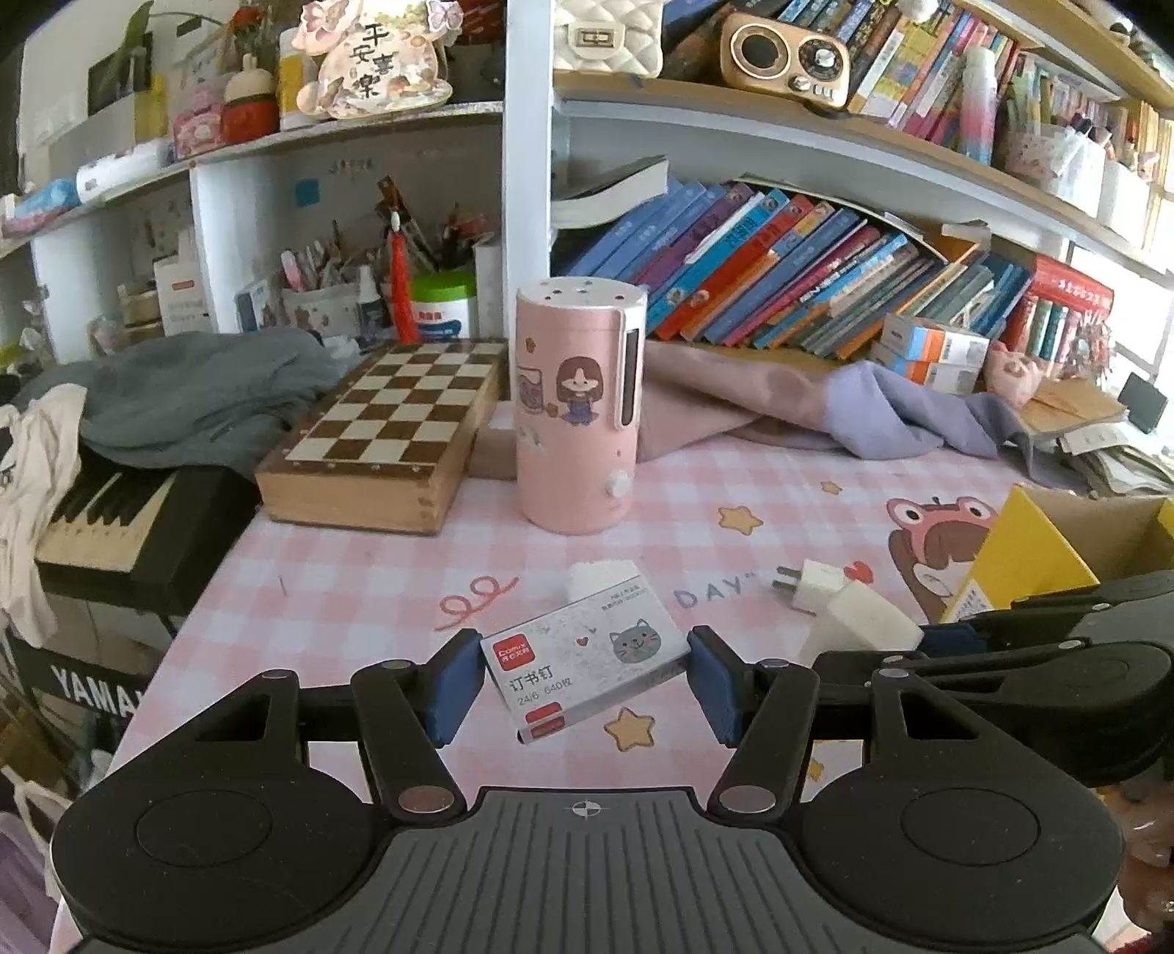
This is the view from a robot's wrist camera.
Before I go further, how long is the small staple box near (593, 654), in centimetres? 4.9 cm.
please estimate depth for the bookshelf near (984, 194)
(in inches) 17.9 in.
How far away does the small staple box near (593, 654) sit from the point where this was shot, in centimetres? 14.0 cm.
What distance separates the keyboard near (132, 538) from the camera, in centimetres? 33.0 cm.
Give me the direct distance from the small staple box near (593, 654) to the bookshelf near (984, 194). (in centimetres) 71.1 cm.
